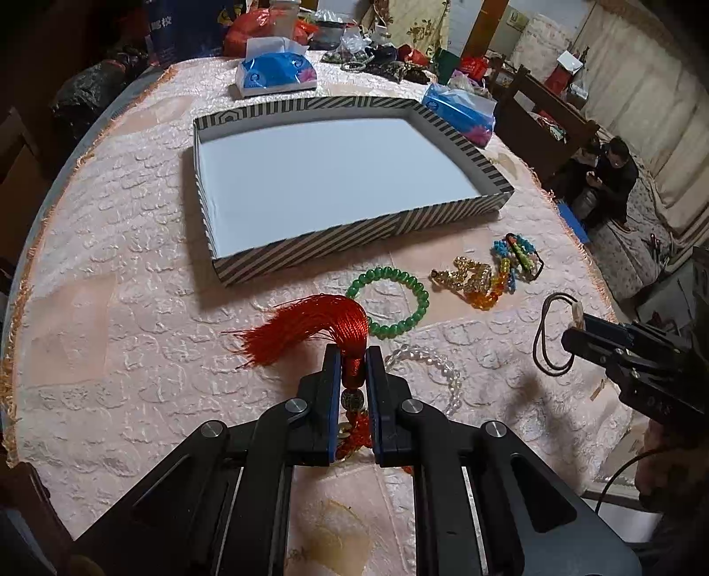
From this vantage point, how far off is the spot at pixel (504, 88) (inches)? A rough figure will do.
87 in
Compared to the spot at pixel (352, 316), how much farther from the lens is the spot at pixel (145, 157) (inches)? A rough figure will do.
5 in
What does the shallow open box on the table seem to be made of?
Cardboard or paperboard
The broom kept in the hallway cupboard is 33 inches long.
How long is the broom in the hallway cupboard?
33 inches
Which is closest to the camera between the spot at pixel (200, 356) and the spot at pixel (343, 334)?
the spot at pixel (343, 334)
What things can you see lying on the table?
An open box, beaded bracelets, a red tassel, tissue packs and a black cord loop
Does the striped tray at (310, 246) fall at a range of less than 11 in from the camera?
yes
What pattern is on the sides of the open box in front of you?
It has dark and white diagonal stripes.
